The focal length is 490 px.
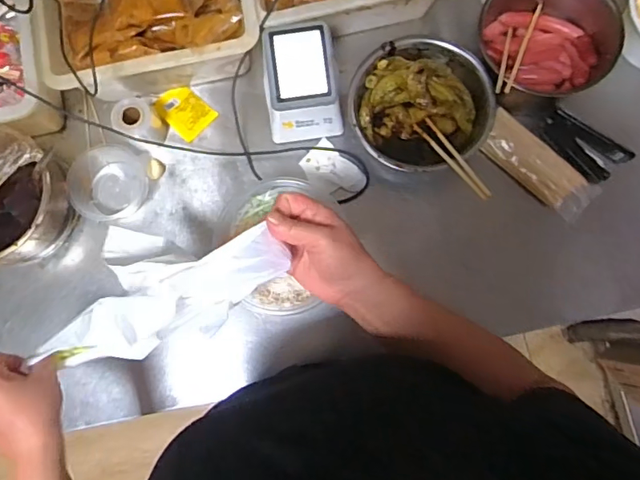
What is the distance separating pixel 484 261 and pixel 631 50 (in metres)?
0.373

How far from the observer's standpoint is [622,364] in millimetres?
1185

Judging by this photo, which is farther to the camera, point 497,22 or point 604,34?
point 497,22

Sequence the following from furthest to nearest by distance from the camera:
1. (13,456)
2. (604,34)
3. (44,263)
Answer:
(44,263) > (604,34) > (13,456)

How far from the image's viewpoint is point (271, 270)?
17.24 inches

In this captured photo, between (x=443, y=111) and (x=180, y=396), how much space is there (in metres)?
0.573

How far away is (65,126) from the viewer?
697 mm

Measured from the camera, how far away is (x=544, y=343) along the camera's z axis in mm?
1425

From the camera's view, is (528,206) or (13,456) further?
(528,206)

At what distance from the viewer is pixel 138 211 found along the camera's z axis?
679 mm

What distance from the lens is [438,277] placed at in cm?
69.5

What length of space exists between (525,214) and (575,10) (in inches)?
10.69

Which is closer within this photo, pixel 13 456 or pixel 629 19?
pixel 13 456

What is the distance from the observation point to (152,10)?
0.604m

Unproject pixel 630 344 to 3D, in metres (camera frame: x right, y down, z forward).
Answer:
(0.683, 0.230, 1.101)

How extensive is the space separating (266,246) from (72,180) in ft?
1.258

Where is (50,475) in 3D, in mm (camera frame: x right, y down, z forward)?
(-247, 215, 447)

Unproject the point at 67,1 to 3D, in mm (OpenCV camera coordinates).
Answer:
(-334, -316, 642)

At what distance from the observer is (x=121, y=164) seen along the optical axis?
702mm

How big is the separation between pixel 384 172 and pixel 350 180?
0.049 m

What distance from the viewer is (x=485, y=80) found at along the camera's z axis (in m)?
0.622

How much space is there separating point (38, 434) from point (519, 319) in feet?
1.929

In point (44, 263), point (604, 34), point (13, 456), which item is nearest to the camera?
point (13, 456)
